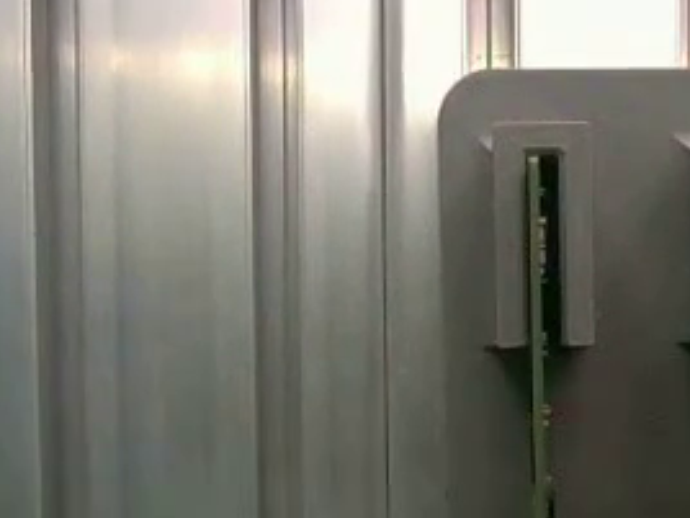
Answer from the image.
Operator: Need the camera-distance difference: the surface at column 178, row 78 minus the surface at column 665, row 429. Use cm.
Robot: 2.7
Operator: the depth at the surface at column 395, row 143? Use cm.
Robot: 19.4
Operator: How far is the surface at column 178, row 326 from me, looking through this camera? Use cm.
Robot: 19.7
Operator: Range to the surface at column 467, row 109? Use cm.
Robot: 18.6
